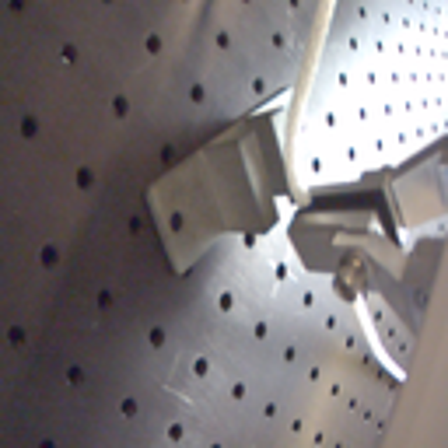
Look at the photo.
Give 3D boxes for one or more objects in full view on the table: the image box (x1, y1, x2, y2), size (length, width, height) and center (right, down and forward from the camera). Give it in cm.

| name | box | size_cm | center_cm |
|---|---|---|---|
| gray metal bracket | [147, 108, 287, 273] | [5.3, 3.0, 2.9] | [0.1, -1.0, 14.7] |

